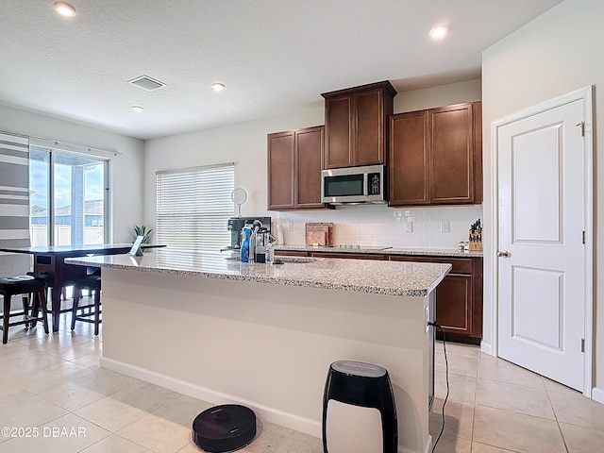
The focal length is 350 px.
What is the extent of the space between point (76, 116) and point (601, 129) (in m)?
6.04

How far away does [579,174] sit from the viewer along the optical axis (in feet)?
8.05

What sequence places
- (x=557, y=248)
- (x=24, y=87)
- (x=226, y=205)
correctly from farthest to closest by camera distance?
(x=226, y=205) > (x=24, y=87) > (x=557, y=248)

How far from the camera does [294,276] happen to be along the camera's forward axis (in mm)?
1754

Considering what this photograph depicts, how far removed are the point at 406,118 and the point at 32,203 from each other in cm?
516

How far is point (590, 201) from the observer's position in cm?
237

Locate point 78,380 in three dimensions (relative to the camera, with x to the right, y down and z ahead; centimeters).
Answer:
(-165, 114, 256)

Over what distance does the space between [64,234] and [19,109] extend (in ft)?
6.02

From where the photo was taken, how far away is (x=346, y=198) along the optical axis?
13.6 feet

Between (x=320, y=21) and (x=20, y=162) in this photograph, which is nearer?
(x=320, y=21)

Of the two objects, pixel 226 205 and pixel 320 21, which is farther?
pixel 226 205

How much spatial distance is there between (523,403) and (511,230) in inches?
54.7

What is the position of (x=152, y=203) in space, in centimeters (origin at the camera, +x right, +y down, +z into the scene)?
(-279, -43, 645)

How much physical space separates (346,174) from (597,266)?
8.09 feet

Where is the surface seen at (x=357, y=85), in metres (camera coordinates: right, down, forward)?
(0.63, -1.62, 3.98)

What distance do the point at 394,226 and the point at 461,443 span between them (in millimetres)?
2771

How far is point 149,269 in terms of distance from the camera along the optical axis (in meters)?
2.10

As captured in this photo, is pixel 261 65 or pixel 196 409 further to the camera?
pixel 261 65

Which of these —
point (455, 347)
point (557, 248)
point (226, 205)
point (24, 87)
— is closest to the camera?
point (557, 248)

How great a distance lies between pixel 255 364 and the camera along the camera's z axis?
209 centimetres

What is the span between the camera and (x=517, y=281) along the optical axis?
2943 mm

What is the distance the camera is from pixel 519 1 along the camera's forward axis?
252 cm

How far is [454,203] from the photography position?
12.0ft
